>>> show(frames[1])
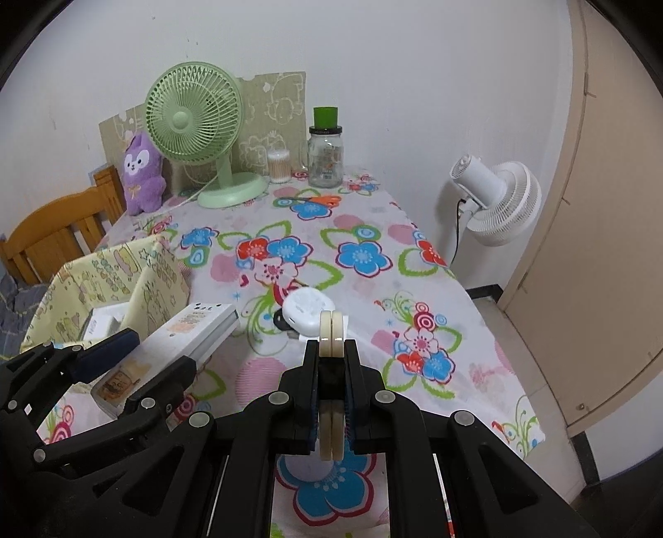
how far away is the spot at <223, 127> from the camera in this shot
Roughly 36 centimeters from the viewpoint.
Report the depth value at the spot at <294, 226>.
Somewhere near 43 centimeters.
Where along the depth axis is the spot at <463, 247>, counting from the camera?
97 centimeters.
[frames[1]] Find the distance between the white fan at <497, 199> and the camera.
The camera is 57 centimeters from the white fan at <497, 199>.
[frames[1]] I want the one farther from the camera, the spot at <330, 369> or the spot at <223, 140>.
The spot at <223, 140> sits farther back.
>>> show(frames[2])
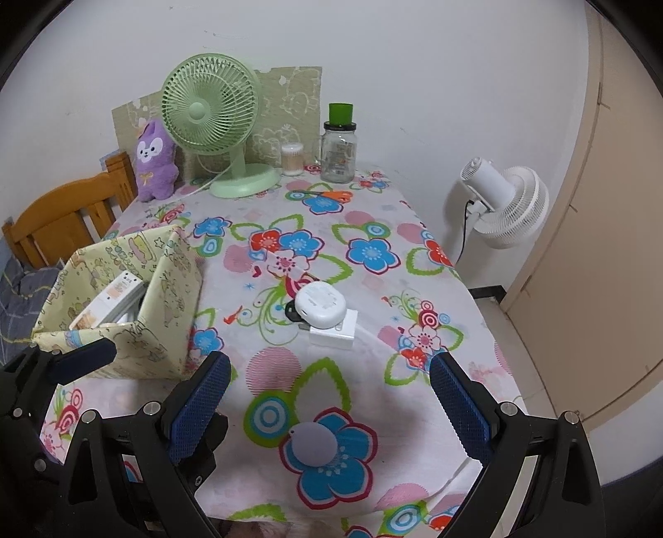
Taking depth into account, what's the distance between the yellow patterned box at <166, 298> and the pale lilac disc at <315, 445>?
It comes to 19 centimeters.
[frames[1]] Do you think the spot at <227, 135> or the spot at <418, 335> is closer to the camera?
The spot at <418, 335> is nearer the lens.
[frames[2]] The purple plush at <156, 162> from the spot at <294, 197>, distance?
Looks like 37 centimeters.
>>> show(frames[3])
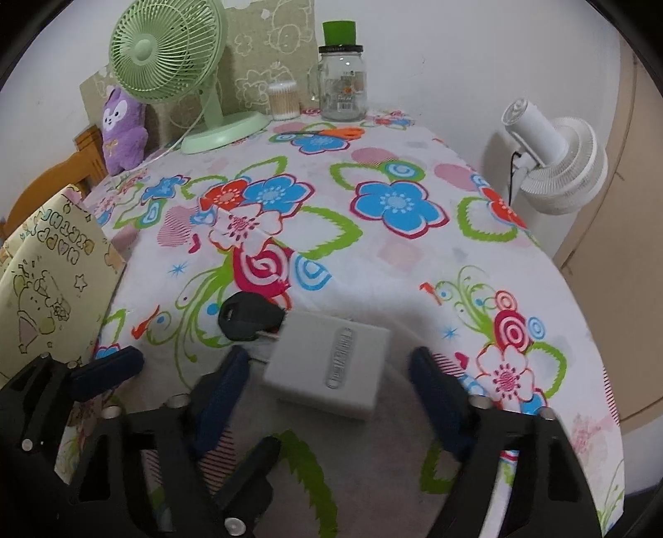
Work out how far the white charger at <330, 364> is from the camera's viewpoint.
That's 10 centimeters.
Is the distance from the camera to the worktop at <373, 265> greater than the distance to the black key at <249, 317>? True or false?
true
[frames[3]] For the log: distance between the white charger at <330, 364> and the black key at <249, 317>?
Close to 6 centimeters.
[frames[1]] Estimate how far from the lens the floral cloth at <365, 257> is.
Roughly 36 centimeters.
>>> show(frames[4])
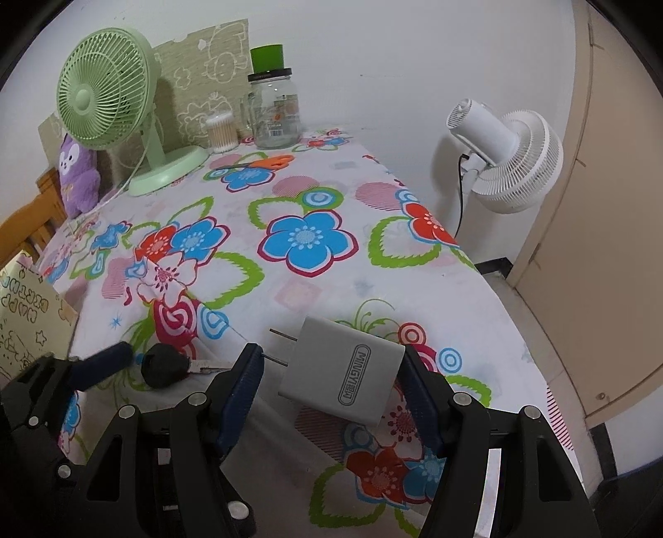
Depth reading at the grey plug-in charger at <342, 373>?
Around 10 centimeters.
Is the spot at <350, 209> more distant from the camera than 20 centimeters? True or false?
true
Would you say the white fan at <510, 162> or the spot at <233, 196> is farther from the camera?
My answer is the white fan at <510, 162>.
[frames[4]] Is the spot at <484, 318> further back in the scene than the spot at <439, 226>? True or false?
false
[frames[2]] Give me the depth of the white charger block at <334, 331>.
Maybe 25 centimeters.
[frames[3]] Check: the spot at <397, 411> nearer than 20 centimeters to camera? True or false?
true
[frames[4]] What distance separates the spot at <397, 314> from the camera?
Depth: 15 centimeters.
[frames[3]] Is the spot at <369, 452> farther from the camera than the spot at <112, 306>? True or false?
false
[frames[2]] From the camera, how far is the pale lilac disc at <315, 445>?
19 centimeters from the camera.
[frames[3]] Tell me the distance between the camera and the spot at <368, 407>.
Depth: 9 centimeters.
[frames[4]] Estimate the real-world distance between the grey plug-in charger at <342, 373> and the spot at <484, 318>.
It's about 11 centimeters.
